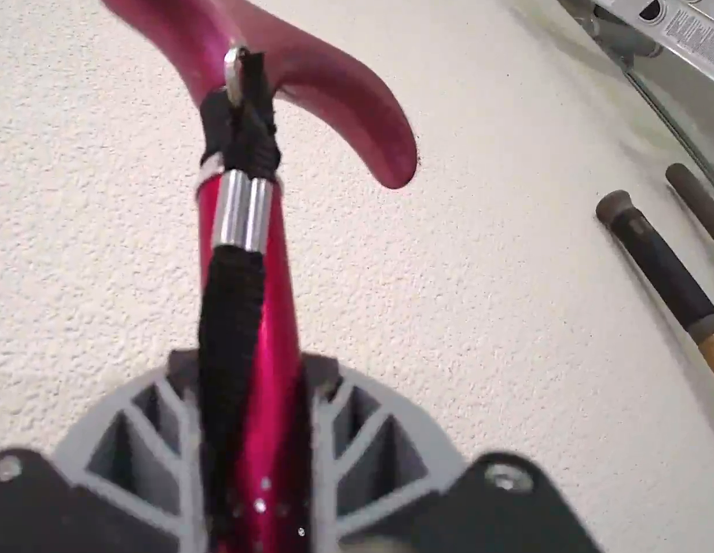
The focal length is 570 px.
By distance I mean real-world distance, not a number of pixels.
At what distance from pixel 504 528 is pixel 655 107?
1.420 m

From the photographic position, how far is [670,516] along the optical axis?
0.413 m

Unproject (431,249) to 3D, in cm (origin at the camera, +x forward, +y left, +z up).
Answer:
(42.0, -5.6, 1.9)

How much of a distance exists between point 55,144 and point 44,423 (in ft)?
0.491

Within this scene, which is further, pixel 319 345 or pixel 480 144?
pixel 480 144

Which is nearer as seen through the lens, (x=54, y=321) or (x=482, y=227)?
(x=54, y=321)

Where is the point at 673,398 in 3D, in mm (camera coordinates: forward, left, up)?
(513, -279, -109)

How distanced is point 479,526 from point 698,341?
0.573 meters

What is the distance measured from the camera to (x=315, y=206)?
0.370 meters

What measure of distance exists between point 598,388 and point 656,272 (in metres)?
0.208

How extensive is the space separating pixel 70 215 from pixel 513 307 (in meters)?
0.321

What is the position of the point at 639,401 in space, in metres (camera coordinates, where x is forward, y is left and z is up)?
(0.474, -0.228, -0.102)

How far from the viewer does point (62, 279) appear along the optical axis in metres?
0.234

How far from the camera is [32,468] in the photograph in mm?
76

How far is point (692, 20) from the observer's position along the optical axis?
0.776 metres

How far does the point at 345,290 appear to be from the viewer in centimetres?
34.1

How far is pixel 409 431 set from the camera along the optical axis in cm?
9.6

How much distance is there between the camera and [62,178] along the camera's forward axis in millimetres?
261

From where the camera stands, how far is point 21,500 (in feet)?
0.228

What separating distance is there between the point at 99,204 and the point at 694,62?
836 millimetres

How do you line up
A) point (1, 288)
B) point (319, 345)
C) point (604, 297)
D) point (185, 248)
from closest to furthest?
point (1, 288) < point (185, 248) < point (319, 345) < point (604, 297)

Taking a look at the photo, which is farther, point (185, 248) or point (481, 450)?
point (481, 450)

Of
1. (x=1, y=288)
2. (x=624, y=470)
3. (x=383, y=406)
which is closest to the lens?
(x=383, y=406)
